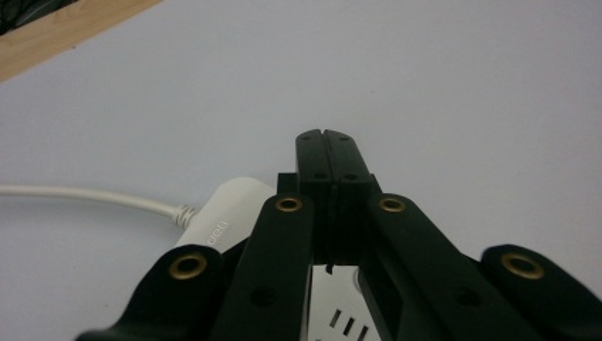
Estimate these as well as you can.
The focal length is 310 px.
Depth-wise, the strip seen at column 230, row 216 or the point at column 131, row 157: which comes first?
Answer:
strip seen at column 230, row 216
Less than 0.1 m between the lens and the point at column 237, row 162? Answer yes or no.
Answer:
No
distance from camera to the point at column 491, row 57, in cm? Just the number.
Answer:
24.5
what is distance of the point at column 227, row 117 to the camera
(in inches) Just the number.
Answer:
9.0
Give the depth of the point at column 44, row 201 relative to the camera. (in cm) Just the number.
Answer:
20.1
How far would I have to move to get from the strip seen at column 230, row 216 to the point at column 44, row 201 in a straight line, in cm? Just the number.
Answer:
14.0
